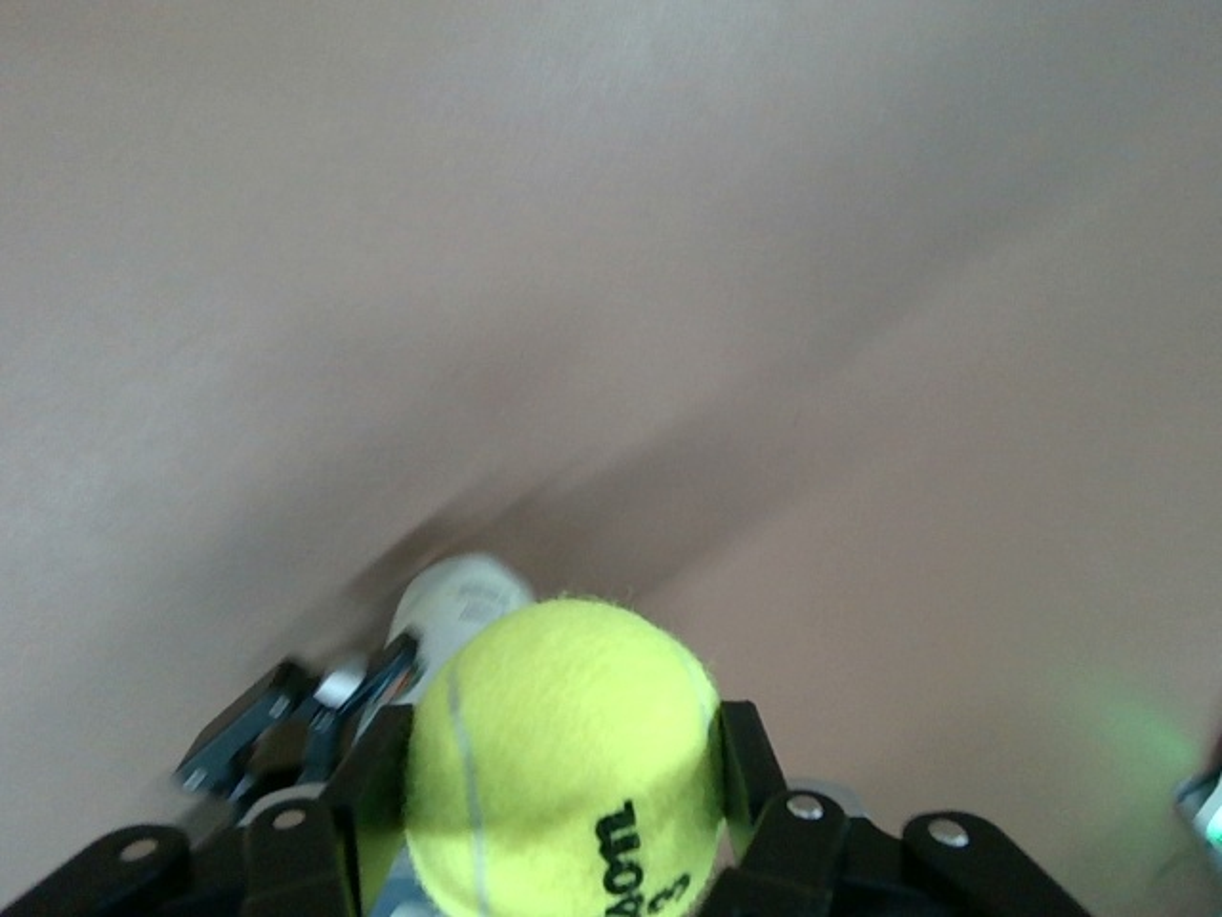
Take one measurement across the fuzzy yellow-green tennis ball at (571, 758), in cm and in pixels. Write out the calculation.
Physical span ≈ 5.8 cm
Edges: (409, 758), (718, 758)
Span in the image = 718 - 409 = 309 px
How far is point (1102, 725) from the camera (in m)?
0.505
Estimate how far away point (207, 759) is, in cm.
28.6
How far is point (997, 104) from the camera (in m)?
0.356
